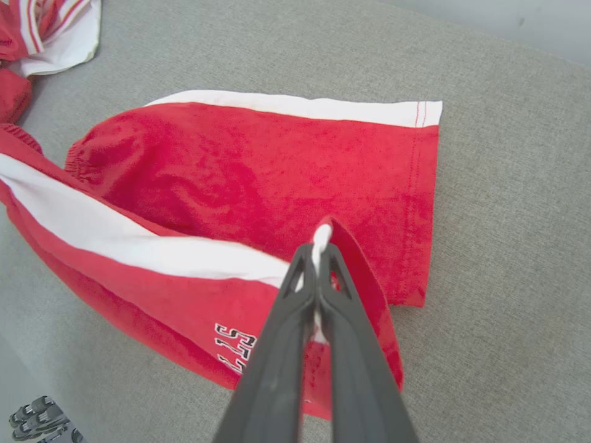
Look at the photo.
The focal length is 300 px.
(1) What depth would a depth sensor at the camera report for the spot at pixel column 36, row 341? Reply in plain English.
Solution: Approximately 28.9 centimetres.
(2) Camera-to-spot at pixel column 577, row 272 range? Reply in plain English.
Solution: Approximately 16.2 centimetres.
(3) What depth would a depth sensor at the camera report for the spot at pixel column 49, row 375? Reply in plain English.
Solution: About 27.4 centimetres.
